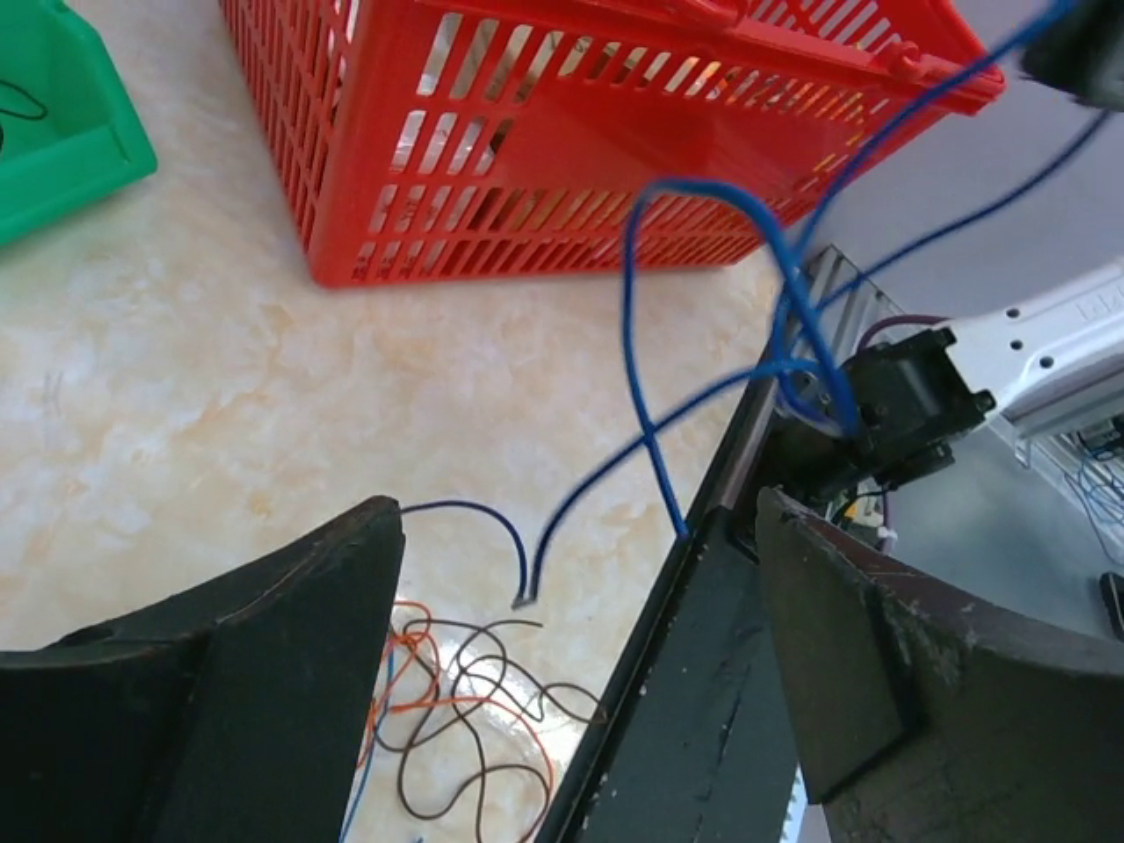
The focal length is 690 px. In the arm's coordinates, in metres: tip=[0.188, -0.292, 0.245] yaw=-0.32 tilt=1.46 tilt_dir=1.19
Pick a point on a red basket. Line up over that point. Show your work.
Red basket: pixel (459, 139)
Going straight down, the gripper lands at: (353, 696)
Gap right in the picture ≈ -0.023 m (measured in the arm's xy plane; from this camera angle, the point appears right of the landing spot)
Gap up in the picture ≈ 0.216 m
Picture right, in the arm's axes = (cos(yaw), sin(yaw)) = (cos(-0.32), sin(-0.32)) = (0.949, -0.315)
Picture up, in the arm's axes = (-sin(yaw), cos(yaw)) = (0.315, 0.949)
Move = gap right × picture right + gap up × picture up = -0.023 × (0.949, -0.315) + 0.216 × (0.315, 0.949) = (0.046, 0.212) m
New position = tip + move = (0.188, -0.292) + (0.046, 0.212) = (0.234, -0.080) m
Length of the move = √(0.046² + 0.212²) = 0.217 m
Lined up already (within 0.02 m)? 0.217 ≥ 0.02, so no
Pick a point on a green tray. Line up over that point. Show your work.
Green tray: pixel (67, 158)
Going straight down, the gripper lands at: (353, 696)
Gap right in the picture ≈ -0.188 m
Gap up in the picture ≈ 0.217 m
Picture right, in the arm's axes = (cos(yaw), sin(yaw)) = (cos(-0.32), sin(-0.32)) = (0.949, -0.315)
Picture up, in the arm's axes = (-sin(yaw), cos(yaw)) = (0.315, 0.949)
Move = gap right × picture right + gap up × picture up = -0.188 × (0.949, -0.315) + 0.217 × (0.315, 0.949) = (-0.110, 0.265) m
New position = tip + move = (0.188, -0.292) + (-0.110, 0.265) = (0.078, -0.027) m
Length of the move = √((-0.110)² + 0.265²) = 0.287 m
Lined up already (within 0.02 m)? 0.287 ≥ 0.02, so no
